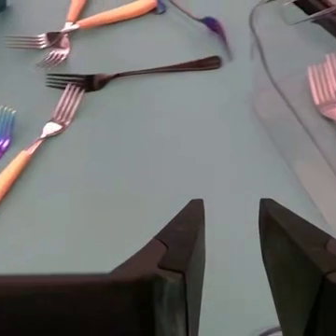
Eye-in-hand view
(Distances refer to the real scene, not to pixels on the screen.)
Straight-line distance, the spot at 176,106 to the spot at 290,258: twelve inches.
Between the spot at 7,39 and the spot at 76,155, the object deeper in the scene is the spot at 7,39.
In camera coordinates, the spot at 176,106 has a depth of fourteen inches.
Measured in 3D, the distance from the spot at 76,155 to the spot at 54,217 is three inches.
Of the spot at 290,258 and the spot at 185,167, the one farther from the camera is the spot at 185,167.
In camera coordinates, the spot at 54,217 has a depth of twelve inches.
